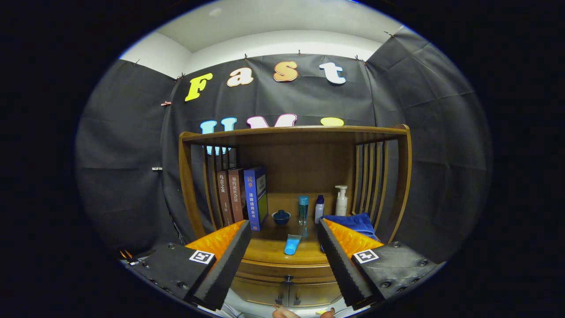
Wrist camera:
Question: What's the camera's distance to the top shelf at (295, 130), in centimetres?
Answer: Relative to the camera, the top shelf at (295, 130) sits at a depth of 27.7 centimetres.

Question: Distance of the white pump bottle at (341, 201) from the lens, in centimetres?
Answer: The depth of the white pump bottle at (341, 201) is 54.3 centimetres.

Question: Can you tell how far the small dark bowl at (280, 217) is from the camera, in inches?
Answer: In this image, the depth of the small dark bowl at (280, 217) is roughly 22.5 inches.

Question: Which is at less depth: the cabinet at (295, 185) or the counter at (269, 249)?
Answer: Of the cabinet at (295, 185) and the counter at (269, 249), the one in front from the camera's view is the counter.

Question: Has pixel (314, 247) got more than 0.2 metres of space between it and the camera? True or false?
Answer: true

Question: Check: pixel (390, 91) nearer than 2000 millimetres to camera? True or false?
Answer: true

